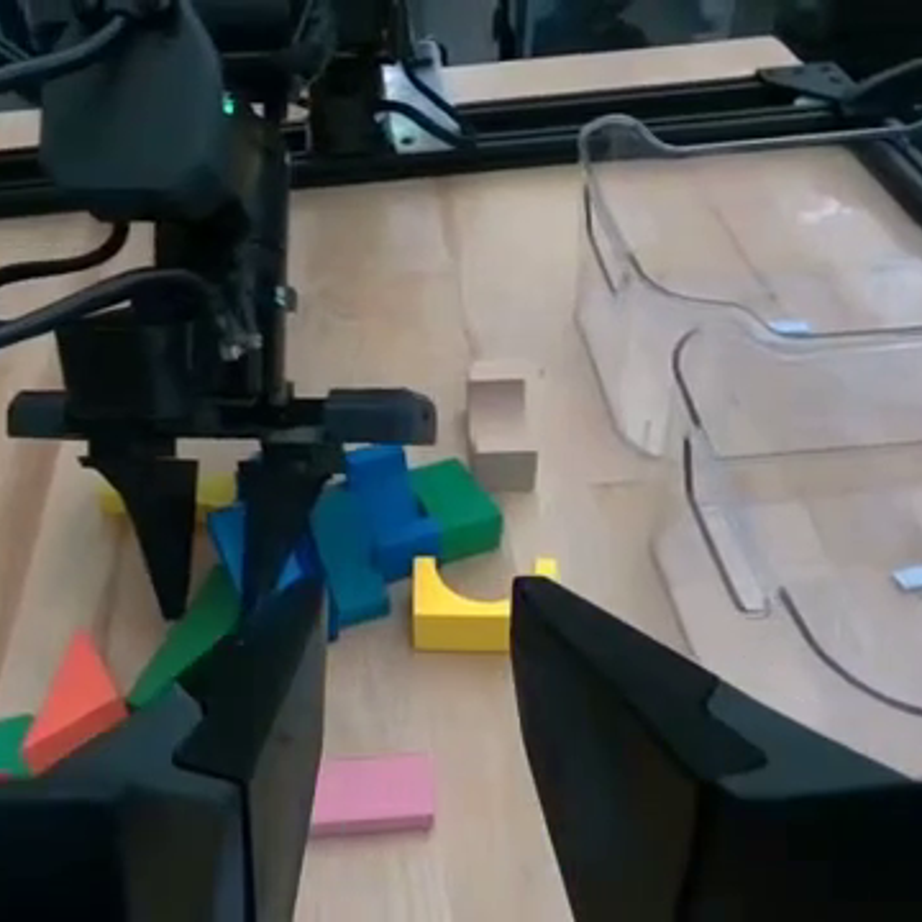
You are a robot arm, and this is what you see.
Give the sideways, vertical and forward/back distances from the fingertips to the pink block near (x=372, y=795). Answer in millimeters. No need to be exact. 0 millimeters left, 169 millimeters down, 152 millimeters forward
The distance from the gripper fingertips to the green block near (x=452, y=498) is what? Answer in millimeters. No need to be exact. 284 millimeters
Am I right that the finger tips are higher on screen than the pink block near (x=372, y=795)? yes
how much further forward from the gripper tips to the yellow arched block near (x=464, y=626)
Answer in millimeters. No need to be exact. 202 millimeters
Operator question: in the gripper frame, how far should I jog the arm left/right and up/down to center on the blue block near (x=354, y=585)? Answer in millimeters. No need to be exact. 7 millimeters left, 124 millimeters down
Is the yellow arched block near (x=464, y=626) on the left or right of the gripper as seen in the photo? right
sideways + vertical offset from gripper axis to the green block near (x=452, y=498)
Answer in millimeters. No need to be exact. 39 millimeters right, 96 millimeters down
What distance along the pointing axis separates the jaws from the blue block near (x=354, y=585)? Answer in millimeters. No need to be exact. 232 millimeters
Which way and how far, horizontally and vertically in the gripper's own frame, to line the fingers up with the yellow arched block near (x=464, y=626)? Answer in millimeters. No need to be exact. 39 millimeters right, 127 millimeters down
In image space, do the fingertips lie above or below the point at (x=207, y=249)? below
